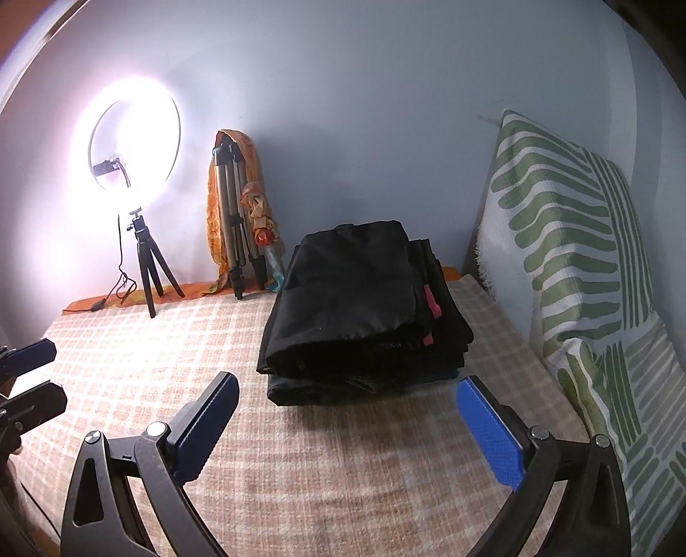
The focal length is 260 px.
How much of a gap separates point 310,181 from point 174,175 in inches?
11.17

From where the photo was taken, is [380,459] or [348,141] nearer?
[380,459]

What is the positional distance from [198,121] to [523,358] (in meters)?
0.71

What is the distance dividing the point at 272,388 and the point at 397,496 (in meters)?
0.18

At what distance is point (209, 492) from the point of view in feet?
0.66

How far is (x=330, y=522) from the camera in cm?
19.0

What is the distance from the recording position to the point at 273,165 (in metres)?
0.45

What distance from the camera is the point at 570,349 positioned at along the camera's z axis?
0.31m

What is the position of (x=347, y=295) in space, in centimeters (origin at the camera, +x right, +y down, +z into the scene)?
(0.3, -0.1, 31.6)

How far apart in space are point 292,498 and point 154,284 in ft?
1.71

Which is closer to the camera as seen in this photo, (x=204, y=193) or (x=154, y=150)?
(x=154, y=150)

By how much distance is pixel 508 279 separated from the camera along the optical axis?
0.46m

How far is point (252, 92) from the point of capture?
13.74 inches

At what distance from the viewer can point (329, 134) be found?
0.42 metres

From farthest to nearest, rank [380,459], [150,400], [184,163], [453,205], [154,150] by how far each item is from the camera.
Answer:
[453,205]
[184,163]
[154,150]
[150,400]
[380,459]

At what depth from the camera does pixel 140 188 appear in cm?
34.6

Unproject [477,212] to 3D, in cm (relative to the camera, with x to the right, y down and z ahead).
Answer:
(31.2, -19.8, 54.7)

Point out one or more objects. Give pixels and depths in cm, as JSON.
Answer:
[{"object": "green-striped pillow", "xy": [570, 266], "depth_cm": 32.9}]
